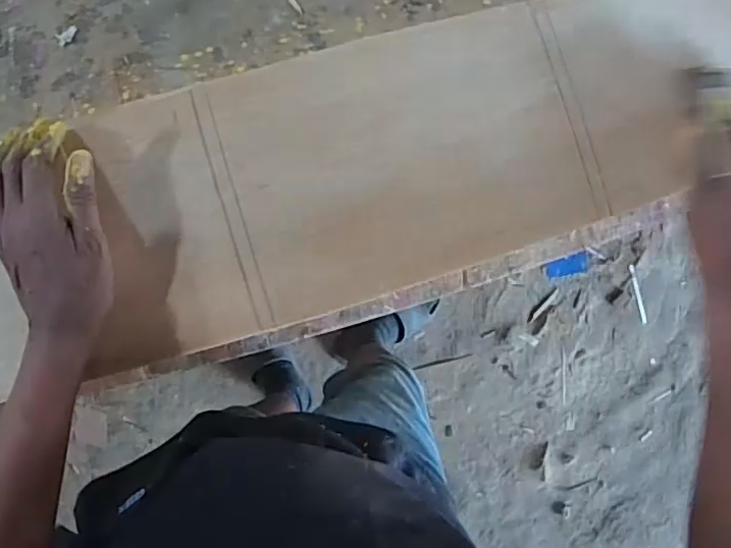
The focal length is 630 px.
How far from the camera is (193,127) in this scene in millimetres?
465

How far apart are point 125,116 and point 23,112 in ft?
0.482

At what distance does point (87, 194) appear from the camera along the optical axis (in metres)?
0.414

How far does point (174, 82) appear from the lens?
540mm

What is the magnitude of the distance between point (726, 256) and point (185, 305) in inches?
17.27

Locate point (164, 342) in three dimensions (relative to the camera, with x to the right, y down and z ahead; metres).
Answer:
(-0.158, 0.056, 0.476)

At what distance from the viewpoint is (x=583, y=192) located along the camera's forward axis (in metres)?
0.497

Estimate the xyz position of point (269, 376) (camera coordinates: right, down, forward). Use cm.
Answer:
(-21.1, 23.0, 137.4)

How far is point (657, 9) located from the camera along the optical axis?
1.644 feet

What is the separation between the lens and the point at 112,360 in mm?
471

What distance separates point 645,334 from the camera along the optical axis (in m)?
1.519

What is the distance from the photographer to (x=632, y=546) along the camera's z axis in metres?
1.522

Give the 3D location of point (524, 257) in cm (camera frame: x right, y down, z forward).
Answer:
(15.2, -1.4, 58.8)

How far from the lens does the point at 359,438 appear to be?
1.917 feet
